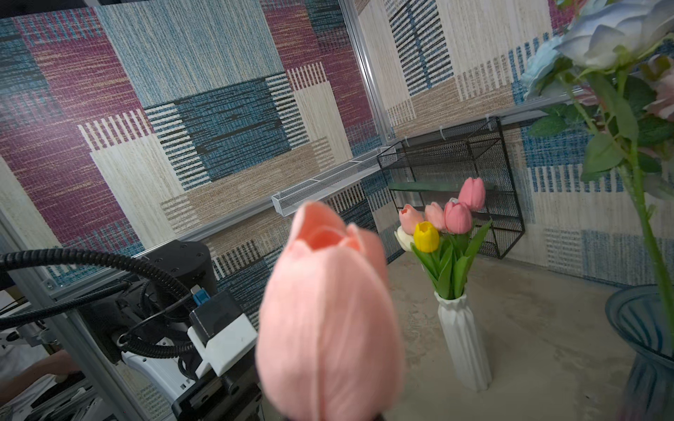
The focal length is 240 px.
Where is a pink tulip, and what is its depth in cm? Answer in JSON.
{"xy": [471, 196], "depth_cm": 34.7}
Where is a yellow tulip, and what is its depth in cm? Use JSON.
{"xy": [427, 237], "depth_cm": 32.9}
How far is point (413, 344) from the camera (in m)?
0.557
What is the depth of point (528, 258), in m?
0.652
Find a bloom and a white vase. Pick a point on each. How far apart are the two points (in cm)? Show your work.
Bloom: pixel (434, 209), depth ≈ 37.0 cm
White vase: pixel (455, 313), depth ≈ 39.2 cm
Gap across the image ≈ 16.7 cm
Depth gap = 39.2 - 37.0 = 2.2 cm
Straight-line distance = sqrt(gap across the image^2 + depth gap^2) = sqrt(16.7^2 + 2.2^2) = 16.8 cm
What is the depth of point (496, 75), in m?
0.545
